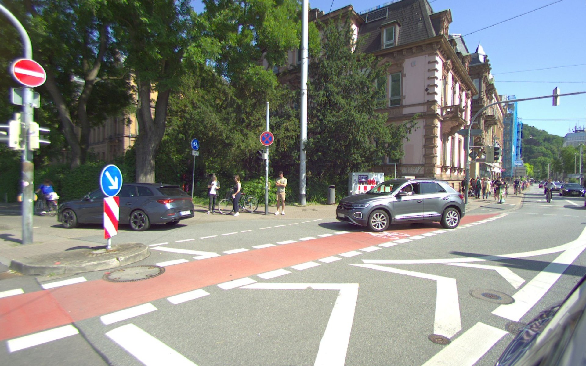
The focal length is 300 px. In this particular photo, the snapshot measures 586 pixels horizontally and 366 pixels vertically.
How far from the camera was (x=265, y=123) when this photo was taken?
50.8ft

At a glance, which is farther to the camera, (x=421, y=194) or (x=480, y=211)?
(x=480, y=211)

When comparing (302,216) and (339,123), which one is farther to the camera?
(339,123)

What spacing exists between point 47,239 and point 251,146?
8.69 meters

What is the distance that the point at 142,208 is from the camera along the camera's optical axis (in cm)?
904

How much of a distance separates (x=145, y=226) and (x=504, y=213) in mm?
15344

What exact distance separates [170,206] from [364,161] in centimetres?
1226

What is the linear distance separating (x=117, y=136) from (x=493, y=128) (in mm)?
56880

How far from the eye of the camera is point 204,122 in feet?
52.0

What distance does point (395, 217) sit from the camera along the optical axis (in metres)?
8.92

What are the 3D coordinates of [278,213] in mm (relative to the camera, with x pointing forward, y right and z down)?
(13589, -491, 1466)

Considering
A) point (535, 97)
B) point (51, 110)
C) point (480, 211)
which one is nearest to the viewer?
point (480, 211)

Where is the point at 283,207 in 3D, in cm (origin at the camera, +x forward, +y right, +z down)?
(1336, -22, 120)

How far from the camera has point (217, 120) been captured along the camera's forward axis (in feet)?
50.4

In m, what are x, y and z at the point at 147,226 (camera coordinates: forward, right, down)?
(8.98, -4.20, 1.35)

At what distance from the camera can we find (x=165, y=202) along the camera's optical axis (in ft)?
29.6

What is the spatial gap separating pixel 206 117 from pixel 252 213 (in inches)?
205

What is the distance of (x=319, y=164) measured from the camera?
55.1ft

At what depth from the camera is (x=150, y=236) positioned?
8.46 meters

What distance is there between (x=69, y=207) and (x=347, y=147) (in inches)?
491

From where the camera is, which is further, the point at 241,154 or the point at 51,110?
the point at 51,110

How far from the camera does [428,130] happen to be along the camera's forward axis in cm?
1975

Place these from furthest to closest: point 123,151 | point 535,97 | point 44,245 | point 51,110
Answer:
1. point 51,110
2. point 123,151
3. point 535,97
4. point 44,245
